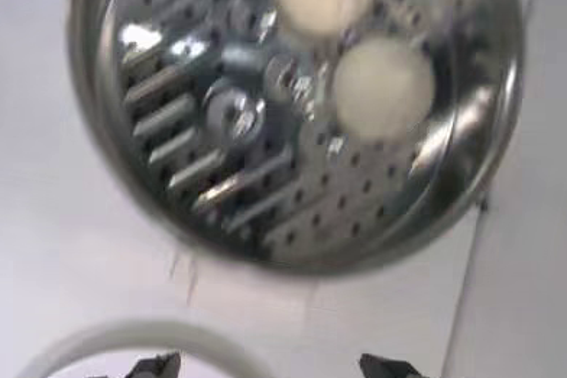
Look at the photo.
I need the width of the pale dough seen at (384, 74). 7.1 centimeters.
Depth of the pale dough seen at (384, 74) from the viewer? 32.8 centimeters.
